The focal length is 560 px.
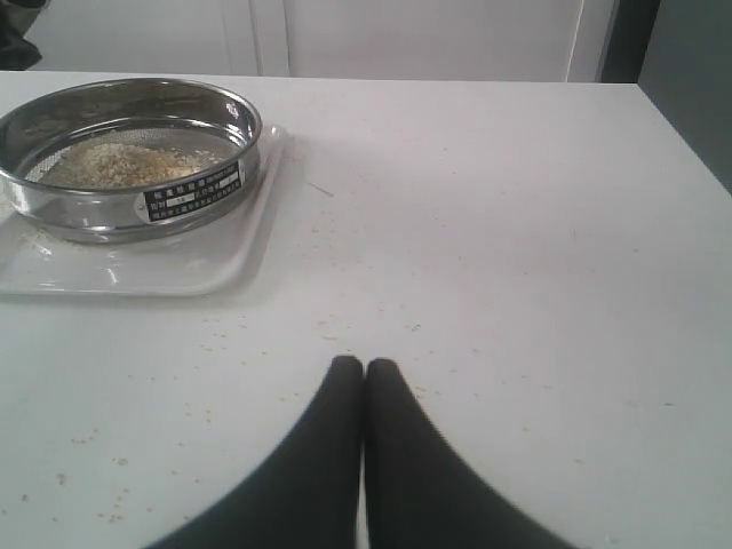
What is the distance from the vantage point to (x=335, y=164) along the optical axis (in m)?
0.529

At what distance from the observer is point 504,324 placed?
1.173ft

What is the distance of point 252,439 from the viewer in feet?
0.965

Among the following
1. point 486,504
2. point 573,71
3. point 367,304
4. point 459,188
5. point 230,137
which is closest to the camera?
point 486,504

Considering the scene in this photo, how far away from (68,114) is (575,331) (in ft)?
1.523

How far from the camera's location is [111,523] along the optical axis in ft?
0.854

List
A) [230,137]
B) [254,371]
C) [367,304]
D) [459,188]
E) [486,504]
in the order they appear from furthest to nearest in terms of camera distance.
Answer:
[230,137], [459,188], [367,304], [254,371], [486,504]

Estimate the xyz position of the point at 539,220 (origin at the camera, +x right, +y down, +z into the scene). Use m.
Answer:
(0.139, -0.023, 0.450)

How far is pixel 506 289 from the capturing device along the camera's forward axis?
383 mm

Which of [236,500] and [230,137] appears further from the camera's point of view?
[230,137]

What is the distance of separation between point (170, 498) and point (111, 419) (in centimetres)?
6.3

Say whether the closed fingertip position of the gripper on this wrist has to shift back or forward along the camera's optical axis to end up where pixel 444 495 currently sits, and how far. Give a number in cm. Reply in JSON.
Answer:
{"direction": "back", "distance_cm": 5.1}

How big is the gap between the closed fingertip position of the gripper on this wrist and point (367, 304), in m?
0.254

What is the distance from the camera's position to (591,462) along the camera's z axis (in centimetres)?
28.1

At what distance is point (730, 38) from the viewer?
1.667 feet

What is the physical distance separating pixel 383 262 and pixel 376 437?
0.324 m

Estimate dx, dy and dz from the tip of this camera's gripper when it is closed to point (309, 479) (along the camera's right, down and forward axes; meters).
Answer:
(-0.006, -0.002, -0.048)

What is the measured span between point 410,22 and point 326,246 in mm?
605

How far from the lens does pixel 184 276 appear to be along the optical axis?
39.8cm

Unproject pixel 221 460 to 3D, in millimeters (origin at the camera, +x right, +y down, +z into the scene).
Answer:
(-72, 106, 285)

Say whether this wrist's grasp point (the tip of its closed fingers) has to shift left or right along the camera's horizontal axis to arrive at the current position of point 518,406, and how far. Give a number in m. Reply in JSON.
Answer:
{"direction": "right", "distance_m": 0.084}

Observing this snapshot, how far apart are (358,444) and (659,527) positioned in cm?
22.8

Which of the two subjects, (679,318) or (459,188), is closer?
(679,318)

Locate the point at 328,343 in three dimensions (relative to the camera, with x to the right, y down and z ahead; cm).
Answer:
(-2.2, 5.8, 34.7)

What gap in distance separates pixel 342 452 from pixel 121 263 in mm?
374

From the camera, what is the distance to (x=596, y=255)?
0.413m
